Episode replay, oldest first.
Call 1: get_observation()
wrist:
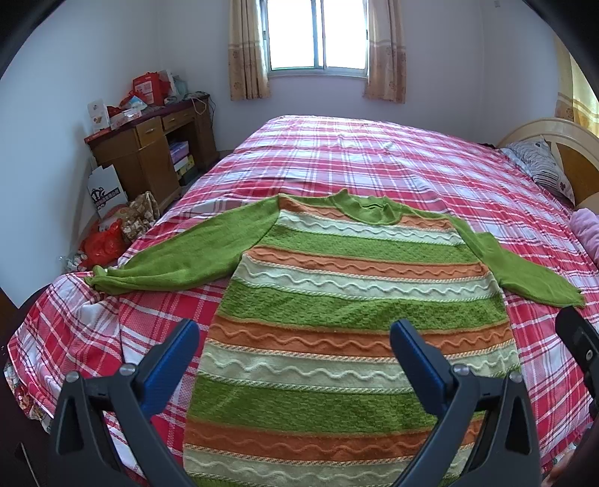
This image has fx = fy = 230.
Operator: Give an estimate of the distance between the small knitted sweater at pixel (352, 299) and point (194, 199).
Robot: Straight-line distance, the small knitted sweater at pixel (352, 299) to point (194, 199): 411 millimeters.
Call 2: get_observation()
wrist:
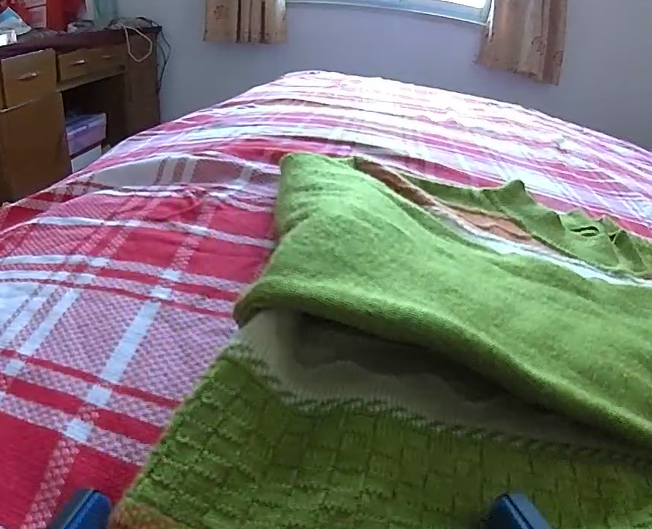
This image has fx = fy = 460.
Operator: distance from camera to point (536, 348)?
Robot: In camera coordinates, point (536, 348) has a depth of 140 millimeters.
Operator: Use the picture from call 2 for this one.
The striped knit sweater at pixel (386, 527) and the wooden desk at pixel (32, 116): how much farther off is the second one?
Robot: The distance from the camera to the wooden desk at pixel (32, 116) exceeds that to the striped knit sweater at pixel (386, 527) by 1119 millimeters.
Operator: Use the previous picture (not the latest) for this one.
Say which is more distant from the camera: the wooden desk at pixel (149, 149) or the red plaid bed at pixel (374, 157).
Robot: Of the wooden desk at pixel (149, 149) and the red plaid bed at pixel (374, 157), the one farther from the camera is the wooden desk.
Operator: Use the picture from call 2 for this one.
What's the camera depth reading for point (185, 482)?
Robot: The range from the camera to point (185, 482) is 93 millimeters.
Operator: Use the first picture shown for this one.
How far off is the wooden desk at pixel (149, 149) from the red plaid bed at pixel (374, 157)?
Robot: The distance from the red plaid bed at pixel (374, 157) to the wooden desk at pixel (149, 149) is 1427 millimeters.
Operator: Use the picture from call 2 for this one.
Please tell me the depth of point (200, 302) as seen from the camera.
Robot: The estimated depth of point (200, 302) from the camera is 167 millimeters.
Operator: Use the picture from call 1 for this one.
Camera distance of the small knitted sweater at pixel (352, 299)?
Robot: The small knitted sweater at pixel (352, 299) is at a depth of 269 millimeters.
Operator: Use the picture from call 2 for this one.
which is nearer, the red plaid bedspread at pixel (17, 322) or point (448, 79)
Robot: Of the two, the red plaid bedspread at pixel (17, 322) and point (448, 79), the one nearest the camera is the red plaid bedspread at pixel (17, 322).
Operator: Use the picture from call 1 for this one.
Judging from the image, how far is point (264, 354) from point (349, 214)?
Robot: Measured point to point, point (264, 354) and point (349, 214) are 289 millimeters apart.
